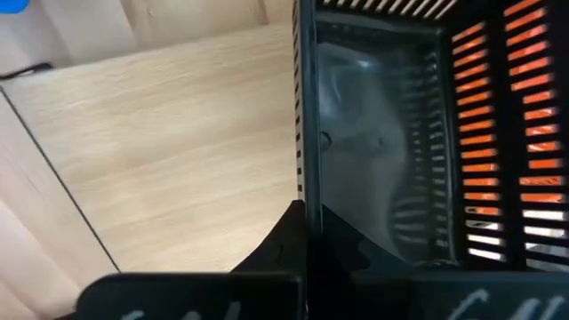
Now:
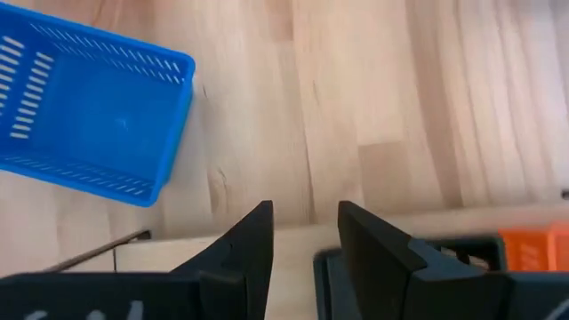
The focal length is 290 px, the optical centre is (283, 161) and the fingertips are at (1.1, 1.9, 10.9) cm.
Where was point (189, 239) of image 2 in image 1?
[113, 60]
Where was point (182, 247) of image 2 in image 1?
[103, 72]
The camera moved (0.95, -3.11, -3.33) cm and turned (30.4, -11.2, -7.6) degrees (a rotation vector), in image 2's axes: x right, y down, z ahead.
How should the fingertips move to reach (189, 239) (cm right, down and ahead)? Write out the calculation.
In image 1: (113, 60)
Lens distortion: small
With the camera's turn undone = (113, 60) rotated by (-30.4, 11.2, 7.6) degrees = (192, 205)
Parallax in y = 205 - 239 = -34 px
Pixels from centre = 205 - 161 = 44 px
Depth = (focal length * move down - pixels from centre * move ahead) / parallax = (290 * (-3.11) - 44 * (-3.33)) / (-34) = (-901.9 - (-146.52)) / (-34) = -755.38 / (-34) = 22.2 cm
Right of the camera = (x - centre x) * depth / focal length = (189 - 283) * 22.2 / 290 = -7.2 cm
Down from the camera = (y - centre y) * depth / focal length = (239 - 161) * 22.2 / 290 = 6.0 cm
From the fingertips = (right, down, depth) - fingertips = (-7.2, 6.0, 22.2) - (1.1, 1.9, 10.9) = (-8.3, 4.1, 11.3) cm
Between the fingers? no
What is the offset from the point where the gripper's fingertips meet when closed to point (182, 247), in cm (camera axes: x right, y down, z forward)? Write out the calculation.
In image 1: (103, 72)
Lens distortion: small
With the camera's turn undone = (103, 72) rotated by (-30.4, 11.2, 7.6) degrees = (181, 214)
Parallax in y = 214 - 247 = -33 px
Pixels from centre = 214 - 161 = 53 px
Depth = (focal length * move down - pixels from centre * move ahead) / parallax = (290 * (-3.11) - 53 * (-3.33)) / (-33) = (-901.9 - (-176.49)) / (-33) = -725.41 / (-33) = 22.0 cm
Right of the camera = (x - centre x) * depth / focal length = (182 - 283) * 22.0 / 290 = -7.7 cm
Down from the camera = (y - centre y) * depth / focal length = (247 - 161) * 22.0 / 290 = 6.5 cm
From the fingertips = (right, down, depth) - fingertips = (-7.7, 6.5, 22.0) - (1.1, 1.9, 10.9) = (-8.8, 4.6, 11.1) cm
Between the fingers? no
